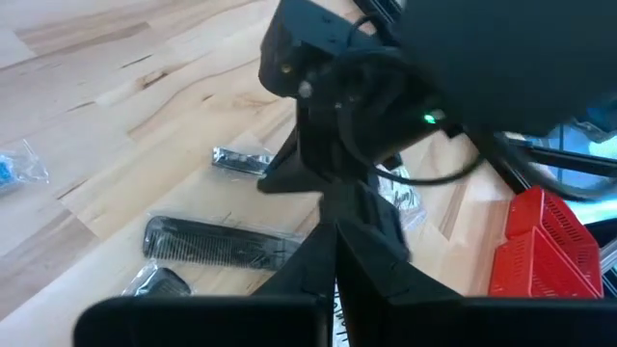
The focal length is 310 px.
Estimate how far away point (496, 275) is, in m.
0.406
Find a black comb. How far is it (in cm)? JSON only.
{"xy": [180, 240], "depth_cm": 22.6}
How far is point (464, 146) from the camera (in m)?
0.502
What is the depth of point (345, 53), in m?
0.142
